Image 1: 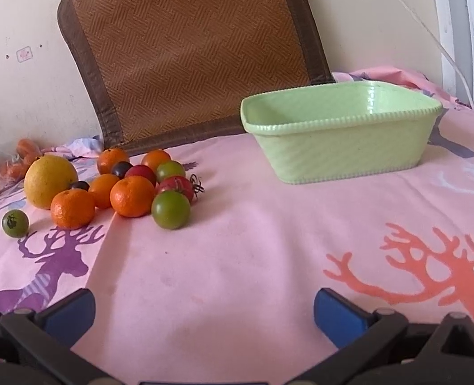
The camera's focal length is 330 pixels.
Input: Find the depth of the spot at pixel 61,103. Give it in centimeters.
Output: 52.5 centimetres
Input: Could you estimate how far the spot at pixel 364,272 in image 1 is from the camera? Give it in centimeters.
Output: 16.7 centimetres
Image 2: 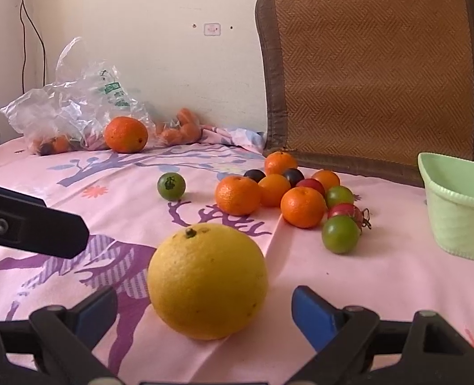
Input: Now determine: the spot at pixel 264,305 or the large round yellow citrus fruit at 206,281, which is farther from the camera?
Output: The spot at pixel 264,305
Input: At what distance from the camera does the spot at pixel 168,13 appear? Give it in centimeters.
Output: 59.0 centimetres
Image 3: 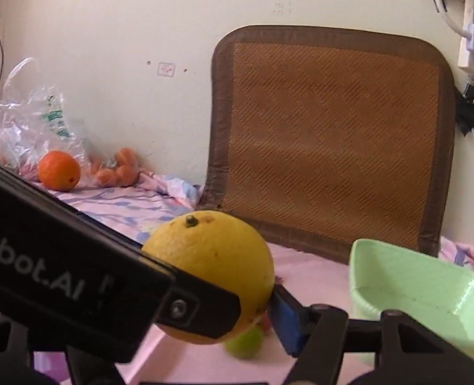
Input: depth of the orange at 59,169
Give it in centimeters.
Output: 45.1 centimetres
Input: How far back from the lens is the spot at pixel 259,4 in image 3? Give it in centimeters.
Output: 48.3 centimetres
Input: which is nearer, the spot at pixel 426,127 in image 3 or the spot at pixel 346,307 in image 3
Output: The spot at pixel 346,307 in image 3
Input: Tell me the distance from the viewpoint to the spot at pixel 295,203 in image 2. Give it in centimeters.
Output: 27.1 centimetres
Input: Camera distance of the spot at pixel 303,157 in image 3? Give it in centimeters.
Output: 49.6 centimetres
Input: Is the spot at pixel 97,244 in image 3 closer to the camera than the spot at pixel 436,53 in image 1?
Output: Yep
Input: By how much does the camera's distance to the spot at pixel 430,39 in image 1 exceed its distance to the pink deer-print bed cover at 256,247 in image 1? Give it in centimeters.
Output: 29.1 centimetres
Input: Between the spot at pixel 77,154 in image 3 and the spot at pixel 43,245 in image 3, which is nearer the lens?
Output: The spot at pixel 43,245 in image 3
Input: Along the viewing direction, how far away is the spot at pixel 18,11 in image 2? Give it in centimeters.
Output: 67.0 centimetres
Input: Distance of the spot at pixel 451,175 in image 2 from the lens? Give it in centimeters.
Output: 33.5 centimetres
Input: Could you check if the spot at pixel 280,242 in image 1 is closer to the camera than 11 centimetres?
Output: Nope
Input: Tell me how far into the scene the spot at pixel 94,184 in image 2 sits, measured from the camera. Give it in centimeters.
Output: 37.1 centimetres
